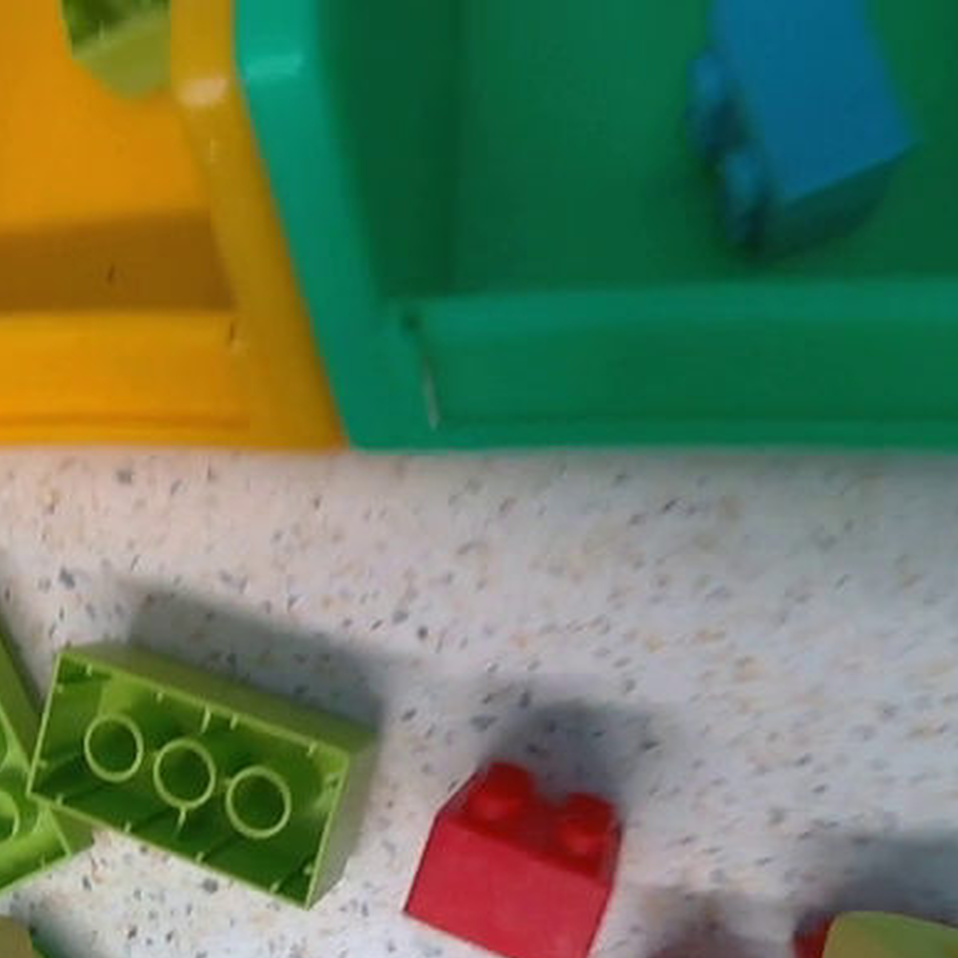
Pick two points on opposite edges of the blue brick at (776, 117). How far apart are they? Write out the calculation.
True size ≈ 3.3 cm
Edges: (696, 147), (889, 76)
Apparent size = √((889 − 696)² + (147 − 76)²) = 206 px
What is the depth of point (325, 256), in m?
0.131
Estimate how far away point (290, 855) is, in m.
0.193
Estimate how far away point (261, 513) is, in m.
0.202
